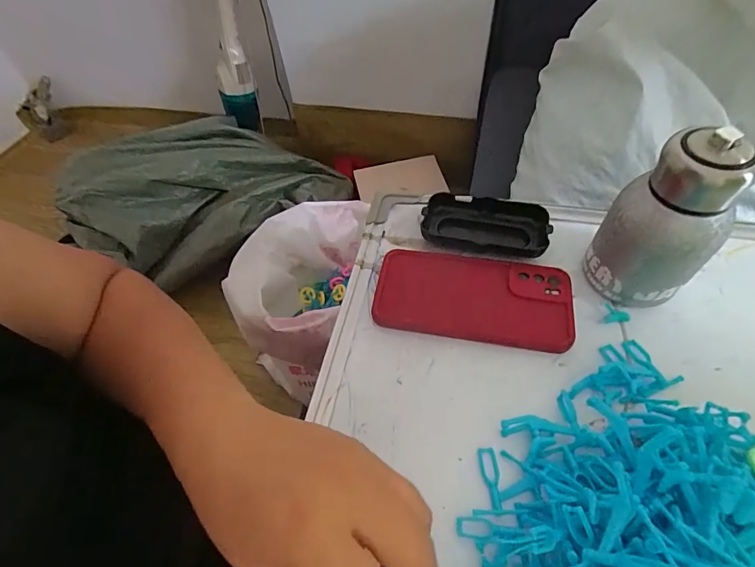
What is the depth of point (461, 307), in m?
0.336
